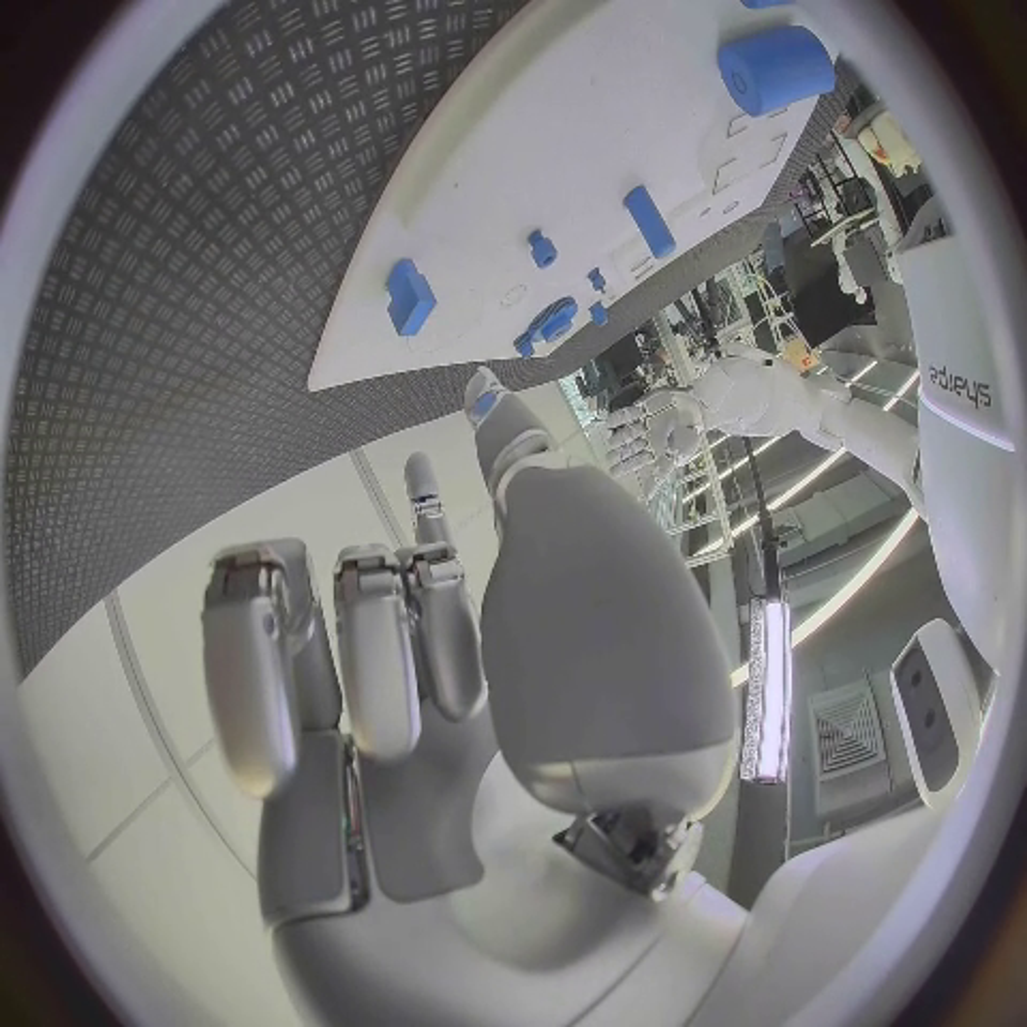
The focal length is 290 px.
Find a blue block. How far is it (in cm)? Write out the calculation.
Location: (411, 294)
Edge pixels: (411, 262), (411, 334)
Size in the image = 334 - 262 = 72 px
True size ~ 3.0 cm
Distance = focal length * true size / size in the image = 290 * 3.0 / 72 = 12.1 cm
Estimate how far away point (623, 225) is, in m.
0.166
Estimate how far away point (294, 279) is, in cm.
8.9
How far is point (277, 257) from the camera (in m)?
0.075
